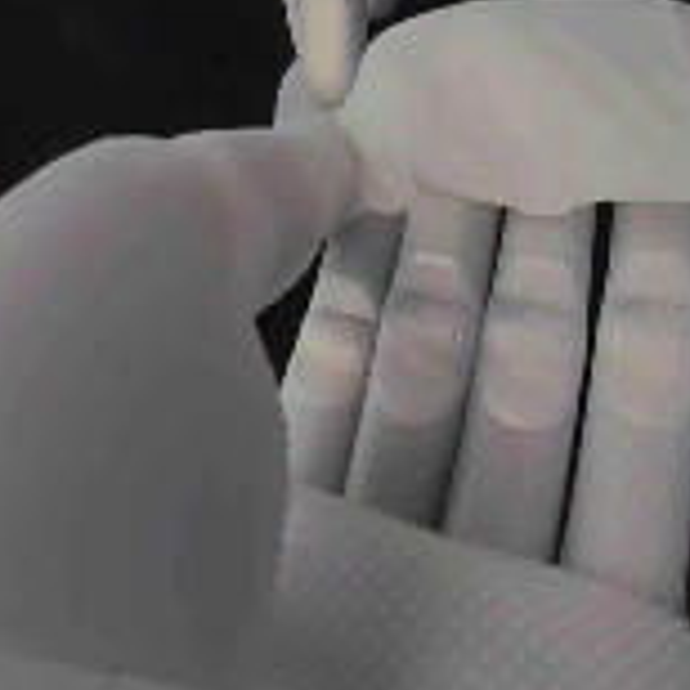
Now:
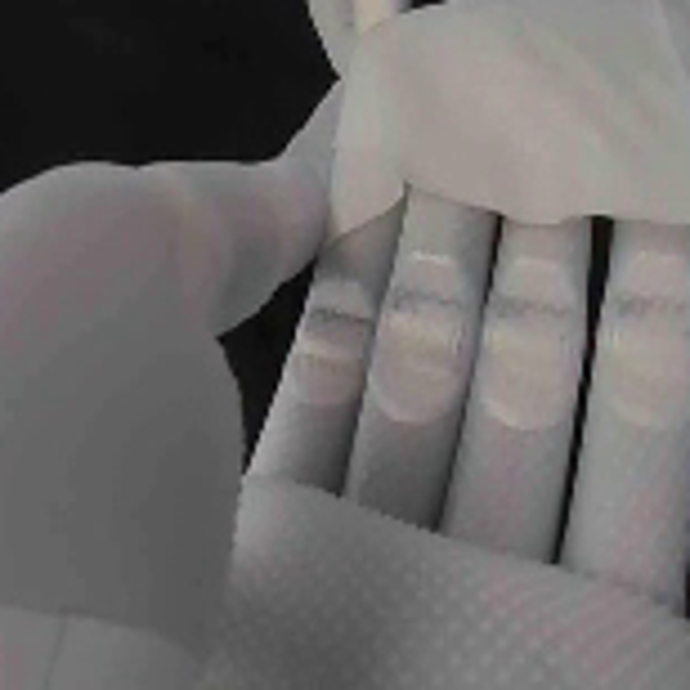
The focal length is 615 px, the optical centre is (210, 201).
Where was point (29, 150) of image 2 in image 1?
[30, 157]
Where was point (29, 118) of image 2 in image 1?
[31, 129]
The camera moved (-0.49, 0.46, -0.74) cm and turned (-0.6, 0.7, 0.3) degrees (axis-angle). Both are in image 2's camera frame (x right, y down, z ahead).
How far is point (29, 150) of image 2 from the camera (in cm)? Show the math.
In image 1: (30, 157)
Lens distortion: too large to triangulate
Estimated depth: about 76.4 cm
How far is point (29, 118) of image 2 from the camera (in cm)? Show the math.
In image 1: (31, 129)
Lens distortion: too large to triangulate
Estimated depth: about 78.5 cm
